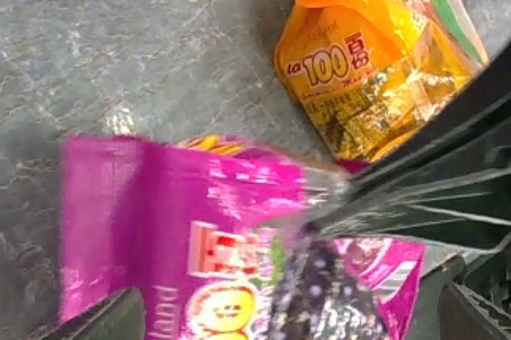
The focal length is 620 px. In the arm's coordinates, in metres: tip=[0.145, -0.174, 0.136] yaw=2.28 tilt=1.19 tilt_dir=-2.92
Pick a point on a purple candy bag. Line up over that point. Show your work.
Purple candy bag: pixel (163, 221)
Where the gripper would land: (31, 292)
Error right in the image ≈ 0.005 m
Error up in the image ≈ 0.023 m
Image right, in the arm's axes = (cos(yaw), sin(yaw)) = (cos(2.28), sin(2.28)) = (-0.651, 0.759)
Image up, in the arm's axes = (-sin(yaw), cos(yaw)) = (-0.759, -0.651)
Move = error right × image right + error up × image up = 0.005 × (-0.651, 0.759) + 0.023 × (-0.759, -0.651) = (-0.021, -0.011) m
Target = tip + move = (0.145, -0.174) + (-0.021, -0.011) = (0.124, -0.185) m
Distance to move = √((-0.021)² + (-0.011)²) = 0.024 m
Already lined up (within 0.02 m)? 0.024 ≥ 0.02, so no
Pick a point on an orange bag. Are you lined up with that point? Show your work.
Orange bag: pixel (379, 44)
Where the gripper would land: (31, 292)
Error right in the image ≈ 0.148 m
Error up in the image ≈ 0.123 m
Image right, in the arm's axes = (cos(yaw), sin(yaw)) = (cos(2.28), sin(2.28)) = (-0.651, 0.759)
Image up, in the arm's axes = (-sin(yaw), cos(yaw)) = (-0.759, -0.651)
Move = error right × image right + error up × image up = 0.148 × (-0.651, 0.759) + 0.123 × (-0.759, -0.651) = (-0.190, 0.032) m
Target = tip + move = (0.145, -0.174) + (-0.190, 0.032) = (-0.045, -0.142) m
Distance to move = √((-0.190)² + 0.032²) = 0.193 m
Lined up (within 0.02 m)? 0.193 ≥ 0.02, so no
